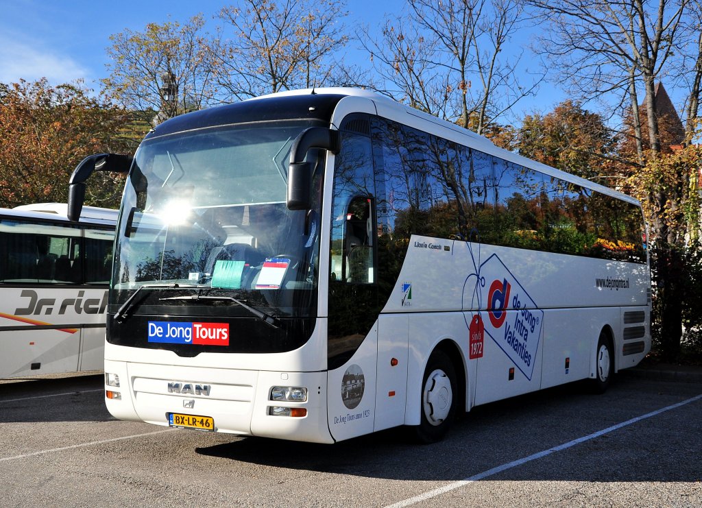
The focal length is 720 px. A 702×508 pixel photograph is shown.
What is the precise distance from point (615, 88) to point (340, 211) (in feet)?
53.2

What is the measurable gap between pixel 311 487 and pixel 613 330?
852 cm

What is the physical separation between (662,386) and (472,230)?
6.69 m

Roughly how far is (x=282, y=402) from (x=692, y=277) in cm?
1199

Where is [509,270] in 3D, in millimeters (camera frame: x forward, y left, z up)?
(9414, -2073, -215)

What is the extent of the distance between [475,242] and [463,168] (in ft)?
2.97

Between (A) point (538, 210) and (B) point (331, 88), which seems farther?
(A) point (538, 210)

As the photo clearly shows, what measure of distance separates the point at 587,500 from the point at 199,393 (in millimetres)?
3281

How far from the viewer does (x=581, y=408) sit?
1055cm

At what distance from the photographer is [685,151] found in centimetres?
1573

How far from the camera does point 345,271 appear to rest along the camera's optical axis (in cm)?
633

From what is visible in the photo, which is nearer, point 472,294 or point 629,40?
point 472,294

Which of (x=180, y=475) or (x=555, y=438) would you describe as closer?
(x=180, y=475)

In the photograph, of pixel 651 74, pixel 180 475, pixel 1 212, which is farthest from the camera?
pixel 651 74

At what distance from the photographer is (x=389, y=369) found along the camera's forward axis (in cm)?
682

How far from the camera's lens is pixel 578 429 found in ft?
28.7

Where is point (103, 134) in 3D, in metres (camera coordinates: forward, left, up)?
(27.62, 9.50, 4.60)

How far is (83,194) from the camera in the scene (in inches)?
281

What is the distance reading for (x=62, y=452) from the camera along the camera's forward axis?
7.01 m

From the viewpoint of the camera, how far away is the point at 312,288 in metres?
5.95

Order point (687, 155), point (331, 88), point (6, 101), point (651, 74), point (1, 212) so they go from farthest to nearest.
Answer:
point (6, 101)
point (651, 74)
point (687, 155)
point (1, 212)
point (331, 88)

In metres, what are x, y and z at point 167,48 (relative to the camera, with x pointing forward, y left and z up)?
(26.95, 6.86, 7.69)

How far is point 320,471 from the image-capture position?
6.45 metres
